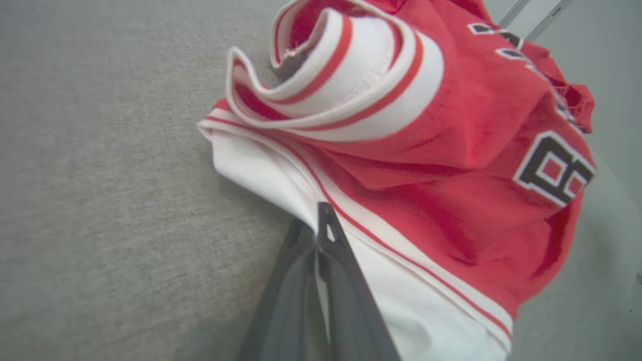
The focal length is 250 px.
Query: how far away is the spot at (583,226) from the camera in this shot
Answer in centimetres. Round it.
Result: Roughly 25 centimetres.
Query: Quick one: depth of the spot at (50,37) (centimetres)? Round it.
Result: Roughly 10 centimetres.
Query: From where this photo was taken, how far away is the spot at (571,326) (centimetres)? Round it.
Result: Roughly 17 centimetres.
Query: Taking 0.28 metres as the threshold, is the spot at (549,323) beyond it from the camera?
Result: No.
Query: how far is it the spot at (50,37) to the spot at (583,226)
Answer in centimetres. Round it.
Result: Roughly 44 centimetres.
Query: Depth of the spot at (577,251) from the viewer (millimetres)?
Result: Roughly 224 millimetres.
